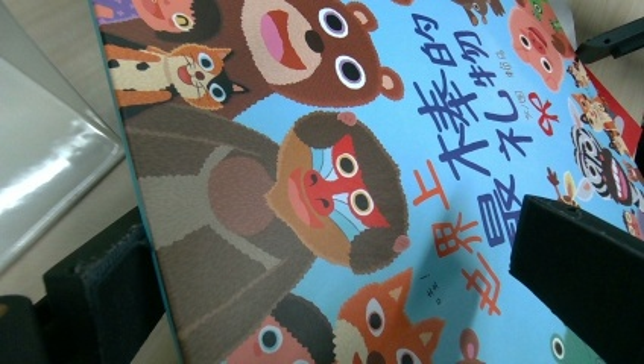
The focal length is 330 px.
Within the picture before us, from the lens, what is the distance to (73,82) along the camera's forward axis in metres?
0.130

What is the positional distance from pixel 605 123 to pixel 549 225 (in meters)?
0.166

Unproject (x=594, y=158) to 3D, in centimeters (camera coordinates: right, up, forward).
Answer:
(14.2, 1.2, 17.0)

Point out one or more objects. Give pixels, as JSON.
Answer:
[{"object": "book", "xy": [304, 188]}]

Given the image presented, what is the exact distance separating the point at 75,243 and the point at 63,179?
0.024m

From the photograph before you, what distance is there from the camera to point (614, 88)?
27.3 cm

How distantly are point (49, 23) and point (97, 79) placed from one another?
30 millimetres

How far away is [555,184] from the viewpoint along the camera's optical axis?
0.448 ft

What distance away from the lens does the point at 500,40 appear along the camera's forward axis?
0.160 m

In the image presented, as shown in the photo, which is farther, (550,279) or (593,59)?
(593,59)

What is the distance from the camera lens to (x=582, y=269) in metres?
0.071

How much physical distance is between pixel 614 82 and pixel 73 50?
1.234 feet

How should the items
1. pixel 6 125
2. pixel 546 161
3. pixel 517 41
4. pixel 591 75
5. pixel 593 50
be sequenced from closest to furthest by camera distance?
pixel 6 125 < pixel 546 161 < pixel 517 41 < pixel 593 50 < pixel 591 75

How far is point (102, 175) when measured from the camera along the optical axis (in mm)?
124

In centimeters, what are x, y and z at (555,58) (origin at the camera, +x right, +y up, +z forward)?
(13.3, 7.1, 18.7)

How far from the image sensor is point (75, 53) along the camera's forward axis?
13.3 centimetres

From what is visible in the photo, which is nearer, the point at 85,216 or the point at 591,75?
the point at 85,216

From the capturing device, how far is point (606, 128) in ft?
0.625
